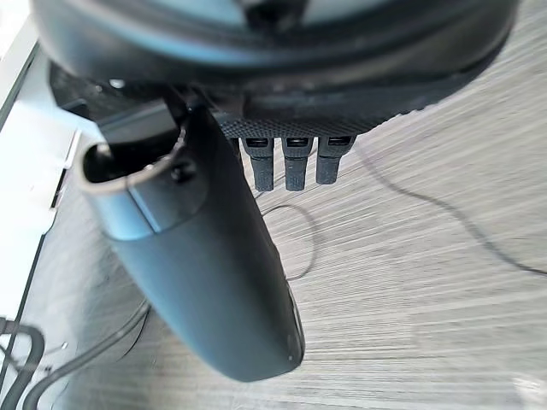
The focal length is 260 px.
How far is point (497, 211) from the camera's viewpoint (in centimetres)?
51.7

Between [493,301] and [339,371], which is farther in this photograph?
[339,371]

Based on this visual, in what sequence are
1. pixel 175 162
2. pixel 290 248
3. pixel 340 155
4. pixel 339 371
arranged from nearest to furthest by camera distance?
1. pixel 175 162
2. pixel 340 155
3. pixel 339 371
4. pixel 290 248

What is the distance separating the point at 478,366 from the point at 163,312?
24.56 inches

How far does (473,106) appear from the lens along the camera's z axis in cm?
60.5

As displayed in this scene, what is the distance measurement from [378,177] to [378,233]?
0.510 ft

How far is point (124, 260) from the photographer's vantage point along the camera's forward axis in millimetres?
55

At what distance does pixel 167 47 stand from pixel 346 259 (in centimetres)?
68.8

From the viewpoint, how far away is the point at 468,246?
1.741ft

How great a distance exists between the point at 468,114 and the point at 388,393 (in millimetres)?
649

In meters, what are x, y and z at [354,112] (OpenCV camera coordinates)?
(0.018, -0.024, 0.062)

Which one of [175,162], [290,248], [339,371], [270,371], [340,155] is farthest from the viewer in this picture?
[290,248]

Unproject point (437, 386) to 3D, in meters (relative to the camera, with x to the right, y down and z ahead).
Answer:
(0.309, 0.338, 0.498)

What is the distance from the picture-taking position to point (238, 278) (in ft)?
0.197

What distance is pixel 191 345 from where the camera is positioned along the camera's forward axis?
68mm

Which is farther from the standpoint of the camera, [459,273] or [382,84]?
[459,273]

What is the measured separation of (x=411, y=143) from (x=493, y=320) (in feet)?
1.402

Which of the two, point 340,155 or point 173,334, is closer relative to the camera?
point 340,155

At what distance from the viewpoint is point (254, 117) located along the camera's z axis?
0.068 meters

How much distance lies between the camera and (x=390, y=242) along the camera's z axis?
628mm

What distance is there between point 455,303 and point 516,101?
0.457 metres

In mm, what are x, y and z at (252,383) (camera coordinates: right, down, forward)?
(-71, 495, 749)

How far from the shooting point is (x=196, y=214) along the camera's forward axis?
0.051 meters
